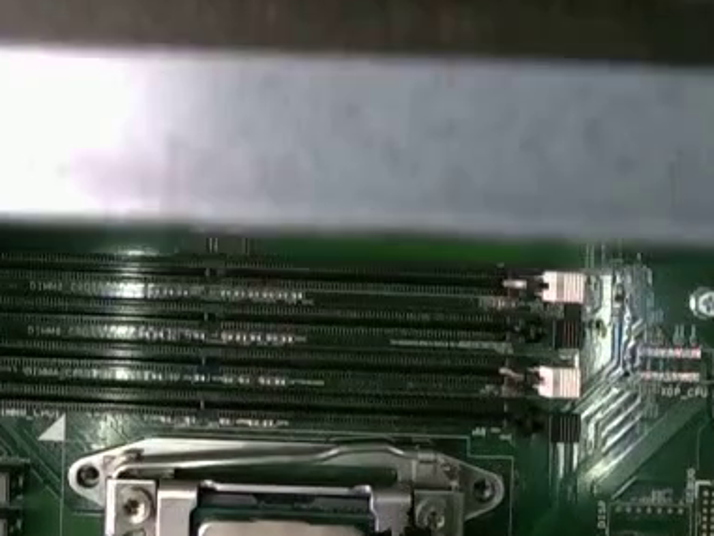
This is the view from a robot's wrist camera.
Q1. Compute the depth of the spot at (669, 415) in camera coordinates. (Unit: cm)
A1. approximately 18.0 cm

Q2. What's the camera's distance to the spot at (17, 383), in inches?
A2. approximately 6.9 in

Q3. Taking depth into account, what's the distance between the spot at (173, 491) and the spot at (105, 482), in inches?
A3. approximately 0.7 in

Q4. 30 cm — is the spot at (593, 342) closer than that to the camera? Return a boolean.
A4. true

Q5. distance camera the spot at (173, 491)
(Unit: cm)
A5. approximately 17.0 cm

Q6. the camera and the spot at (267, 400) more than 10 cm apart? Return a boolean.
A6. true

